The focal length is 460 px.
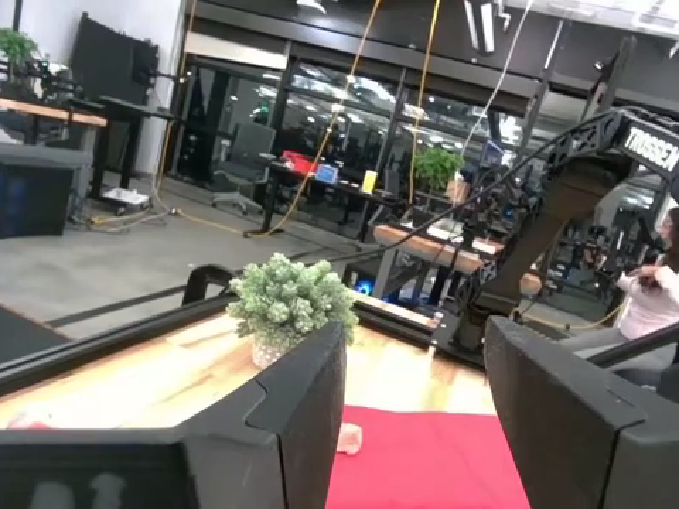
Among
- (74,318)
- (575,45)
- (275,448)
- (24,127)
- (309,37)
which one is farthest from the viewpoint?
(309,37)

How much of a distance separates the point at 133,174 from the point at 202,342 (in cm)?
471.3

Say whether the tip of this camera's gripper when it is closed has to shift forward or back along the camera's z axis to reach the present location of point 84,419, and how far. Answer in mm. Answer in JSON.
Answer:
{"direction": "forward", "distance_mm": 299}

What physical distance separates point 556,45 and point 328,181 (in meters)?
2.42

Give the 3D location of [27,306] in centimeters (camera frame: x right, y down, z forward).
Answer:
(-147.6, 24.6, 226.1)

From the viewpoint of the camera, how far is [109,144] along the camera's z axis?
3979 mm

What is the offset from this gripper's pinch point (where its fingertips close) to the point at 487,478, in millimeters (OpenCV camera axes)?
(134, 209, 346)

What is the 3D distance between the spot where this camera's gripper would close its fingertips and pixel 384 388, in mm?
518

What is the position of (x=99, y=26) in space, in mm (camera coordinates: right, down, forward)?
(-1925, -1842, 3820)

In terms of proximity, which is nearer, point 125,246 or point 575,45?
point 125,246

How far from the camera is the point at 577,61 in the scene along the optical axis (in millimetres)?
4023

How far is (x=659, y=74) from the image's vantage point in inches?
161.16

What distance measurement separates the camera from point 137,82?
3999mm

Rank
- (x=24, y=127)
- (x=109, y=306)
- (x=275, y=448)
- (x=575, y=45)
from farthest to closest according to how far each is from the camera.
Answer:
(x=575, y=45) > (x=24, y=127) > (x=109, y=306) > (x=275, y=448)

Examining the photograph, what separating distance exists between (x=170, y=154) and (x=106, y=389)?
5105 millimetres

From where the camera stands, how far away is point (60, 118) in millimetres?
3315

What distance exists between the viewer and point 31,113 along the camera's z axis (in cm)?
311.5

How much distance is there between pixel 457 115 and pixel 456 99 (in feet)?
0.49

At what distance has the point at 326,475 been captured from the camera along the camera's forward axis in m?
0.08

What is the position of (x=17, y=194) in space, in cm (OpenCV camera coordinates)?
(-202.4, -37.9, 301.6)

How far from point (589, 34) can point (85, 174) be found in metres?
4.42

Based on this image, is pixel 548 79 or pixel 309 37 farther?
pixel 309 37

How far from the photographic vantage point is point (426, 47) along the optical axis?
14.108 ft

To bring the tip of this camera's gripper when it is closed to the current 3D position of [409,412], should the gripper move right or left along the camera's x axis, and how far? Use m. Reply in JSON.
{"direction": "right", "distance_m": 0.067}

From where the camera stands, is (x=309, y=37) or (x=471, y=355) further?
(x=309, y=37)

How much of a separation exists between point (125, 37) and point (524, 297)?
4.25 meters

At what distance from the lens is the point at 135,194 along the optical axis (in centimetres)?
434.8
